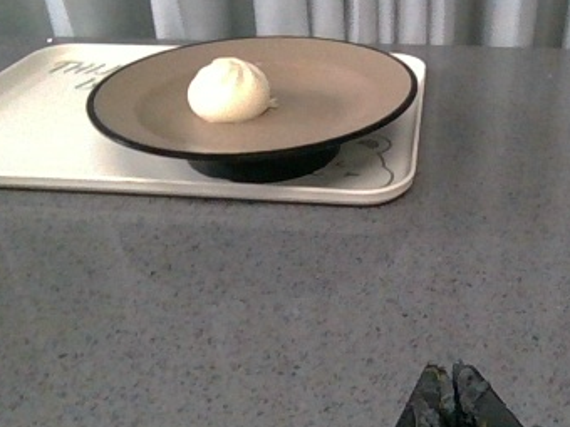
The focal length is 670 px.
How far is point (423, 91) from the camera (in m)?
0.585
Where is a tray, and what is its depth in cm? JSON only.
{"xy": [19, 131], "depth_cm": 52.0}
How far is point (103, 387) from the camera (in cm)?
29.7
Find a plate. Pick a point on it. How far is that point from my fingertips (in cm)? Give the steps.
Where the fingertips would meet: at (431, 382), depth ≈ 10.0 cm
Plate: at (336, 89), depth ≈ 51.2 cm
Forward = object depth − fingertip depth = 51.2 − 10.0 = 41.2 cm
Right of the fingertips ≈ -4.1 cm
Down from the fingertips ≈ -13.3 cm
Total distance = √(forward² + right² + down²) = √(41.2² + (-4.1)² + (-13.3)²) = 43.5 cm
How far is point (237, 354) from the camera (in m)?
0.315
